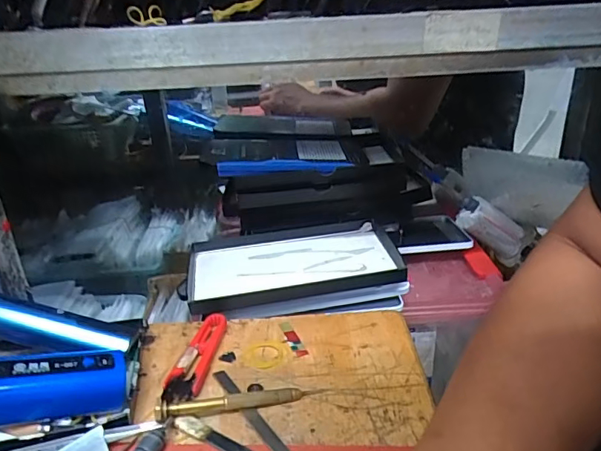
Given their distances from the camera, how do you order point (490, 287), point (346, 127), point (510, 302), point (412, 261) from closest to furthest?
point (510, 302)
point (490, 287)
point (412, 261)
point (346, 127)

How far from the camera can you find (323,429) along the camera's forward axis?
0.986 feet

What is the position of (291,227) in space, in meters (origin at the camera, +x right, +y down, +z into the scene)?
(-0.010, 0.002, 0.504)

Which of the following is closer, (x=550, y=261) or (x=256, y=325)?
(x=550, y=261)

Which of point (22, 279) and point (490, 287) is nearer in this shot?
point (22, 279)

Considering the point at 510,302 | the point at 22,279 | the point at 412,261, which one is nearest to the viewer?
the point at 510,302

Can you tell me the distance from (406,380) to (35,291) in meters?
0.445

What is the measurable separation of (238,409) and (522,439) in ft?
0.553

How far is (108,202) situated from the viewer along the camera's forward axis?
78.3cm

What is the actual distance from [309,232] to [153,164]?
420mm

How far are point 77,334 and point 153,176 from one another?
523 mm

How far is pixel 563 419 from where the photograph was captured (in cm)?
23.8

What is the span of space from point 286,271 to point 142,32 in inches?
9.26

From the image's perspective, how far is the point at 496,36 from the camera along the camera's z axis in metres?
0.318

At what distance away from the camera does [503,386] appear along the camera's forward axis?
242 mm

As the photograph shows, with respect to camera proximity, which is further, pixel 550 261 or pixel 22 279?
pixel 22 279

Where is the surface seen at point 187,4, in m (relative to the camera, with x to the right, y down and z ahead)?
(-0.085, -0.166, 0.364)

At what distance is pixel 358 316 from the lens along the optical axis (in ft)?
1.320

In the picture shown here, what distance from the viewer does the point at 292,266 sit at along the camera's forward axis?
45.7cm

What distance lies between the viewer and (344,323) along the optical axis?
39.5 cm

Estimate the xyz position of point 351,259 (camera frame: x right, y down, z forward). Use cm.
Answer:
(4.8, 3.3, 46.2)

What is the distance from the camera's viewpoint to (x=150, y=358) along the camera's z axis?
368 millimetres

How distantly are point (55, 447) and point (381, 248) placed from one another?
0.311m
